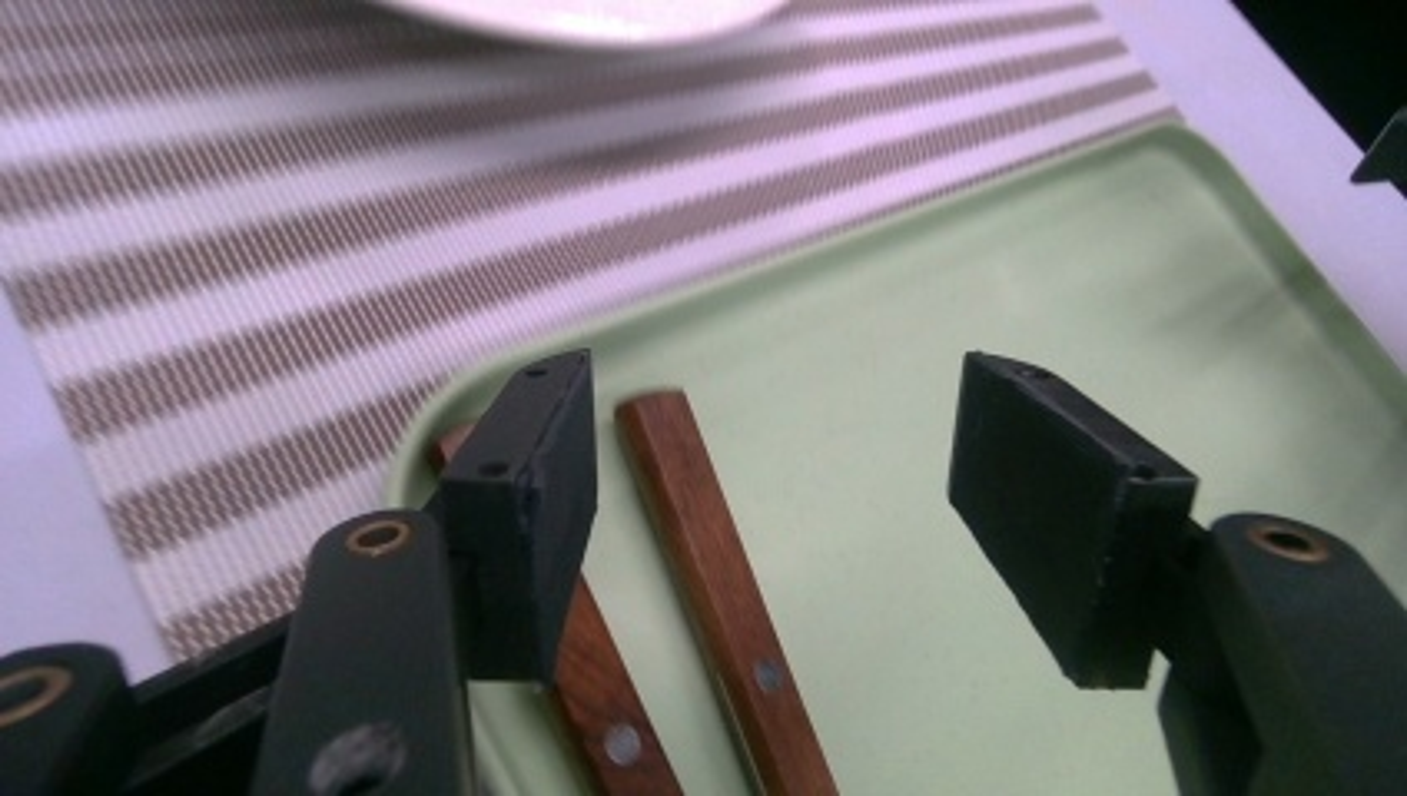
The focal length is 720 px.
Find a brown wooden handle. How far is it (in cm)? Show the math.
Location: (675, 479)
Endpoints: (693, 610), (755, 586)
Apparent size = sqrt((755 - 693)**2 + (610 - 586)**2) = 66 px
Actual size ~ 1.3 cm
Distance = focal length * actual size / apparent size = 720 * 1.3 / 66 = 14.2 cm
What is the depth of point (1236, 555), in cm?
6.4
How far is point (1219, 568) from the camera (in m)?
0.07
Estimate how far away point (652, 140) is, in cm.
20.3
